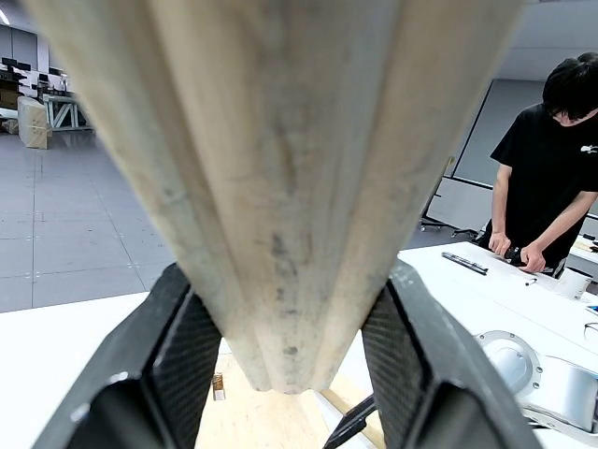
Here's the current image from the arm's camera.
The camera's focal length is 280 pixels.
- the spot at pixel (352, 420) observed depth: 12 in
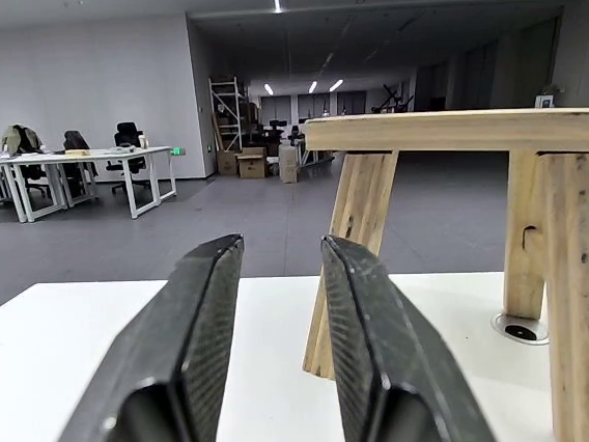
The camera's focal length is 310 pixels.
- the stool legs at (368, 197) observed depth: 11 in
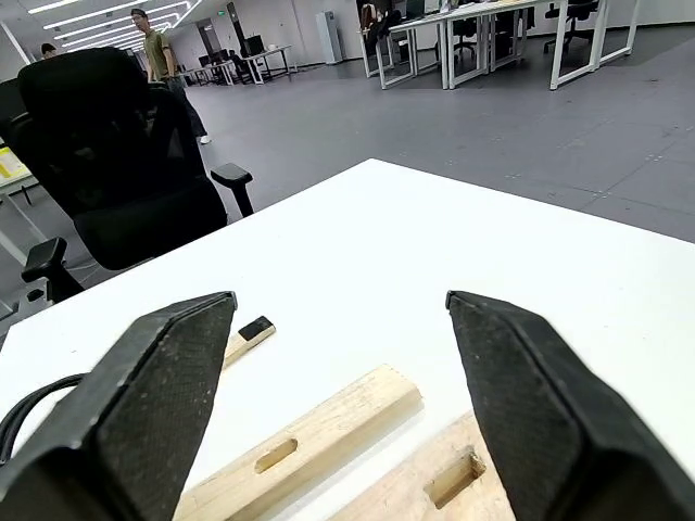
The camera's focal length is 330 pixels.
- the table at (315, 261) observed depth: 17 in
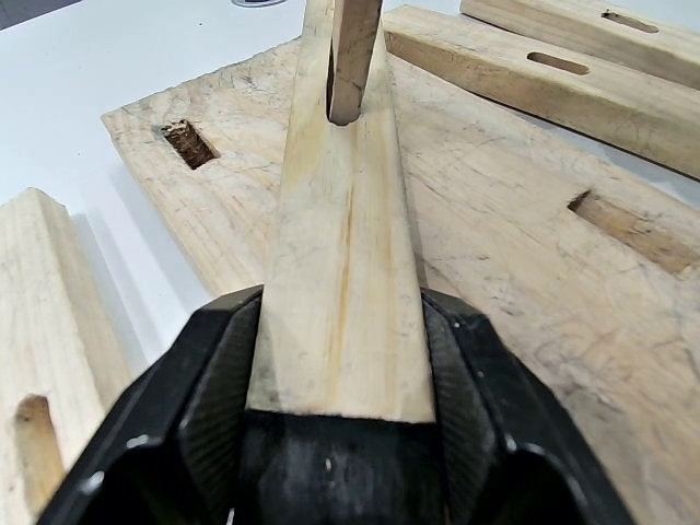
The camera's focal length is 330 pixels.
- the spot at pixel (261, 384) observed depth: 3 in
